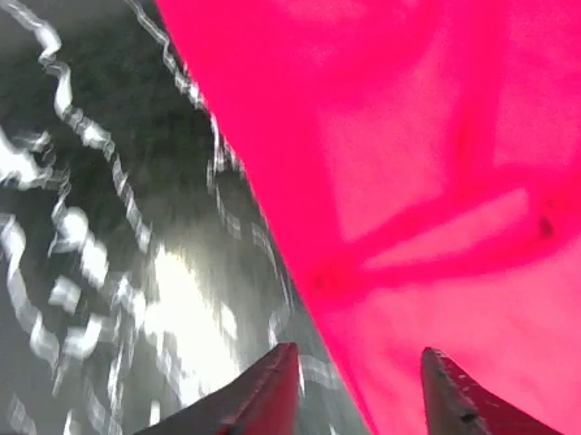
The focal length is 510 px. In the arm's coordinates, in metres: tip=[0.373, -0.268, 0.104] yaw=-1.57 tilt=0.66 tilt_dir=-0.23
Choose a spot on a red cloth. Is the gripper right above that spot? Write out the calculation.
Red cloth: pixel (498, 175)
Spot straight below the gripper: (328, 295)
Gap right in the picture ≈ 0.073 m
Gap up in the picture ≈ 0.054 m
Picture right, in the arm's axes = (cos(yaw), sin(yaw)) = (cos(-1.57), sin(-1.57)) = (0.001, -1.000)
Picture up, in the arm's axes = (-sin(yaw), cos(yaw)) = (1.000, 0.001)
Move = gap right × picture right + gap up × picture up = 0.073 × (0.001, -1.000) + 0.054 × (1.000, 0.001) = (0.054, -0.073) m
New position = tip + move = (0.373, -0.268) + (0.054, -0.073) = (0.427, -0.341) m
Length of the move = √(0.054² + (-0.073)²) = 0.091 m
Lined up (within 0.02 m)? 0.091 ≥ 0.02, so no
